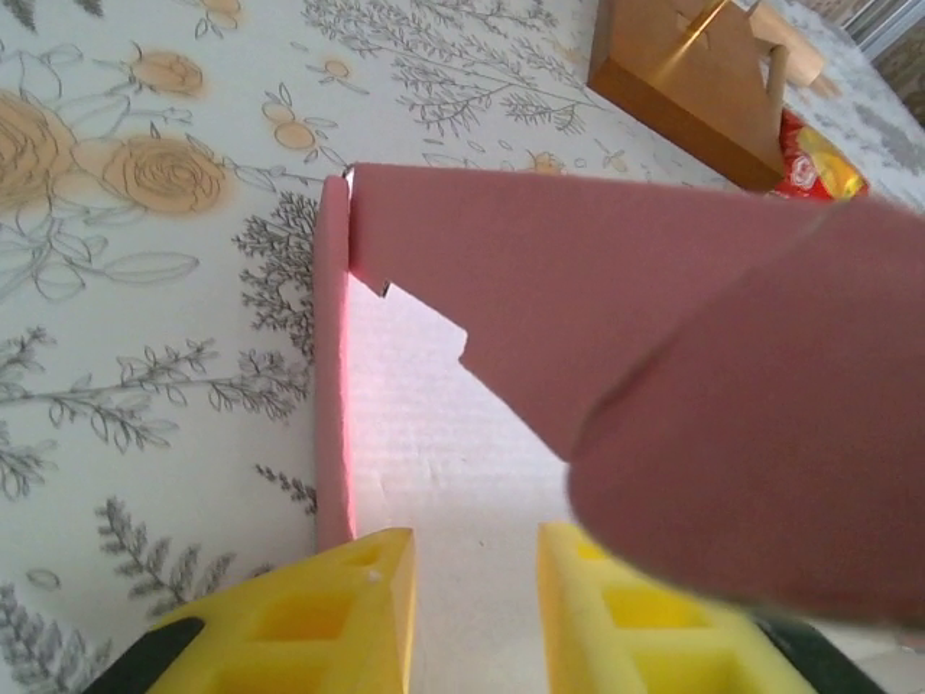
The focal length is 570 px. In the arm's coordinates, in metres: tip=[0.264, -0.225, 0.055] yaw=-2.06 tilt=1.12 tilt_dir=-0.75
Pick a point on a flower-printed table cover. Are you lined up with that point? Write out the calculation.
Flower-printed table cover: pixel (175, 130)
Spot straight below the gripper: (391, 597)
Offset right in the picture ≈ -0.075 m
Offset up in the picture ≈ 0.115 m
Picture right, in the arm's axes = (cos(yaw), sin(yaw)) = (cos(-2.06), sin(-2.06)) = (-0.470, -0.883)
Picture up, in the arm's axes = (-sin(yaw), cos(yaw)) = (0.883, -0.470)
Move = offset right × picture right + offset up × picture up = -0.075 × (-0.470, -0.883) + 0.115 × (0.883, -0.470) = (0.137, 0.012) m
Target = tip + move = (0.264, -0.225) + (0.137, 0.012) = (0.401, -0.213) m
Length of the move = √(0.137² + 0.012²) = 0.138 m
Lined up (within 0.02 m)? 0.138 ≥ 0.02, so no
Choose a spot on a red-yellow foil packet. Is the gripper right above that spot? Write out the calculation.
Red-yellow foil packet: pixel (820, 174)
Spot straight below the gripper: (391, 597)
Offset right in the picture ≈ 0.245 m
Offset up in the picture ≈ 0.251 m
Picture right, in the arm's axes = (cos(yaw), sin(yaw)) = (cos(-2.06), sin(-2.06)) = (-0.470, -0.883)
Picture up, in the arm's axes = (-sin(yaw), cos(yaw)) = (0.883, -0.470)
Move = offset right × picture right + offset up × picture up = 0.245 × (-0.470, -0.883) + 0.251 × (0.883, -0.470) = (0.106, -0.334) m
Target = tip + move = (0.264, -0.225) + (0.106, -0.334) = (0.370, -0.559) m
Length of the move = √(0.106² + (-0.334)²) = 0.350 m
Lined up (within 0.02 m)? 0.350 ≥ 0.02, so no
